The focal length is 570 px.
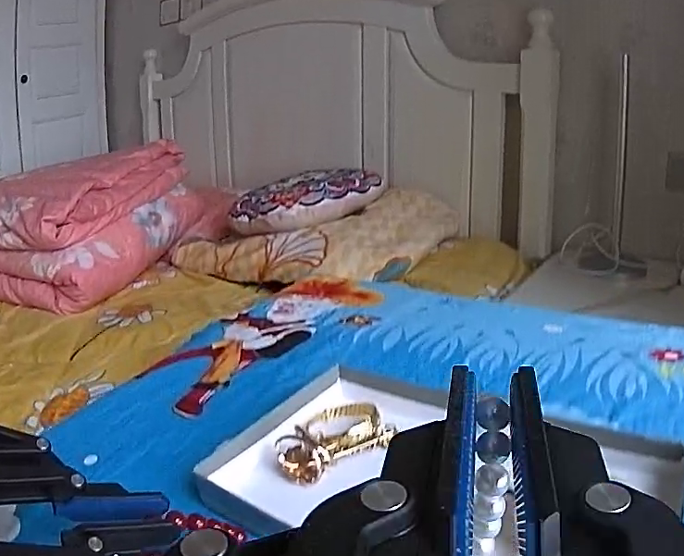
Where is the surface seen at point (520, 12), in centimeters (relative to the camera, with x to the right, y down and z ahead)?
(38.5, -61.0, 116.0)

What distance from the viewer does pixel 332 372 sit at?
47.1cm

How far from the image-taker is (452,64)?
126.9cm

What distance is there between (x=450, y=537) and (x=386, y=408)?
0.381 m

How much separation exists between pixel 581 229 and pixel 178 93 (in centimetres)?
145.0

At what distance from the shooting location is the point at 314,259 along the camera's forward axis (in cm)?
112.7

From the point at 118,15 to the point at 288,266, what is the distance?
1.693m

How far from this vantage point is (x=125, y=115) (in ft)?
7.327

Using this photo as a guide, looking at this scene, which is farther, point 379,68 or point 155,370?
point 379,68

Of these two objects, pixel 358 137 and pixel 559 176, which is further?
pixel 358 137

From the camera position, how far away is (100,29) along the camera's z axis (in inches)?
85.86

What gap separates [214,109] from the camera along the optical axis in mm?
1814

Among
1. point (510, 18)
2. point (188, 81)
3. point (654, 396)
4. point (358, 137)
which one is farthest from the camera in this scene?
point (188, 81)

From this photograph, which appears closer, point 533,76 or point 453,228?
point 533,76

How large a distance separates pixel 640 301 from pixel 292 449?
0.798m

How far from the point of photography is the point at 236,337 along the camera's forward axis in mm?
611

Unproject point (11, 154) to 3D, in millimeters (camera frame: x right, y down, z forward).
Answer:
(-1374, -454, 2004)

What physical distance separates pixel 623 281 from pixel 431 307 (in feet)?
1.938

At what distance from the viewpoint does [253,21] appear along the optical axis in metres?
1.606

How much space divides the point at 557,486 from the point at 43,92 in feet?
8.158

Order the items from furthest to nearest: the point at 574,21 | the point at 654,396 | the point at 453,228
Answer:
the point at 453,228, the point at 574,21, the point at 654,396

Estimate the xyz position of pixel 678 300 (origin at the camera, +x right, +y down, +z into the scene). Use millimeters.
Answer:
(614, 48, 922)

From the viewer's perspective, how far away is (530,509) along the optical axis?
0.258 feet
